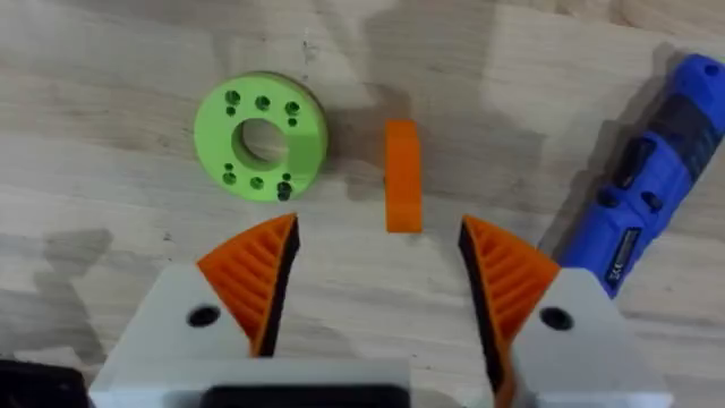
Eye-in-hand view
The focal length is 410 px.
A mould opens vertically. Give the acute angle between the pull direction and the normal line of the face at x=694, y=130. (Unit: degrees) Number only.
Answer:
25
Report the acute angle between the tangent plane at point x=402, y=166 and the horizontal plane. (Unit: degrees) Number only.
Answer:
57
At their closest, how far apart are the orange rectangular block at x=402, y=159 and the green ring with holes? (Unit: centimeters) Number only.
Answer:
3.9
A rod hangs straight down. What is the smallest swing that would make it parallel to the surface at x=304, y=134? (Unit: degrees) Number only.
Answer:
88
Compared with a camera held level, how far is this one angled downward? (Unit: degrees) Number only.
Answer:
63
